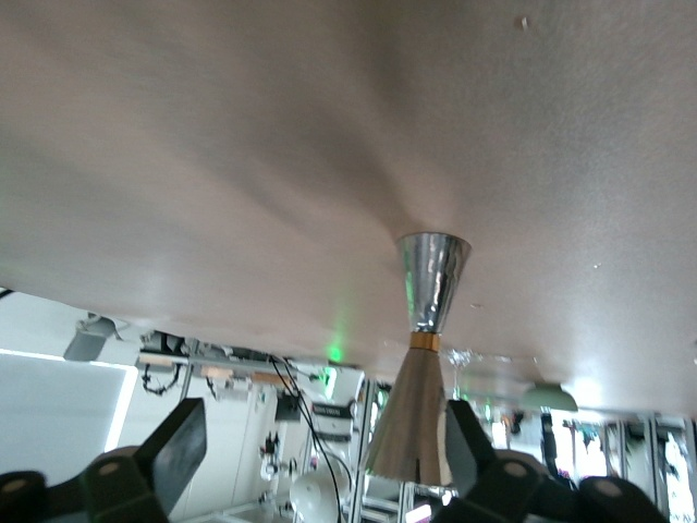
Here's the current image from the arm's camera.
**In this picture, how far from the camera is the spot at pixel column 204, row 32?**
The depth is 10.5 centimetres.

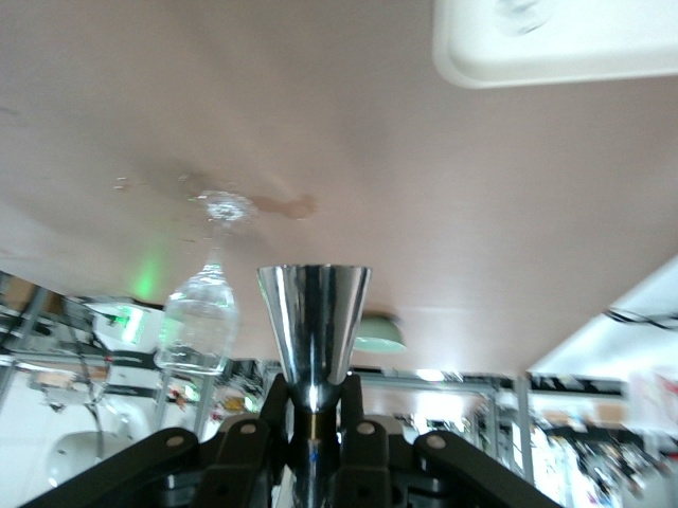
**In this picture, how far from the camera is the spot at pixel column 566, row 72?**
The depth is 27.5 centimetres.

